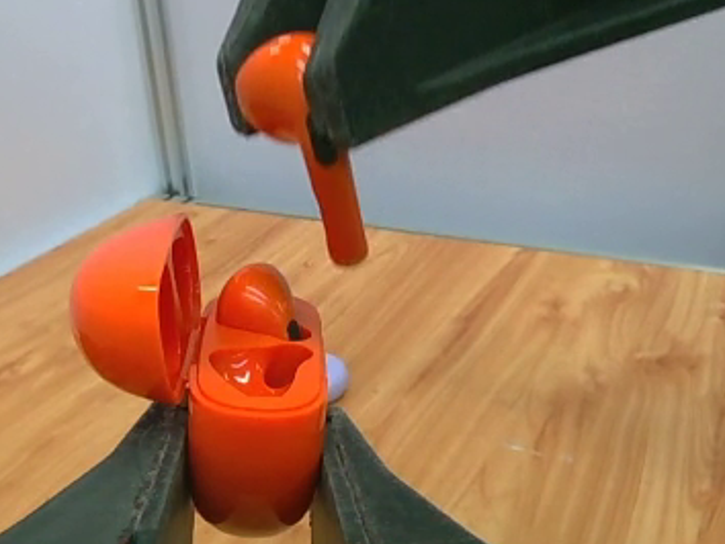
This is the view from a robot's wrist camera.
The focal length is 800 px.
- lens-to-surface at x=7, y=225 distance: 31.3in.
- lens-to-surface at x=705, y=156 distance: 29.8in.
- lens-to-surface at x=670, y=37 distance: 28.8in.
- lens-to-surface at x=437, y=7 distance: 4.3in.
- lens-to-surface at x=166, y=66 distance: 37.9in.
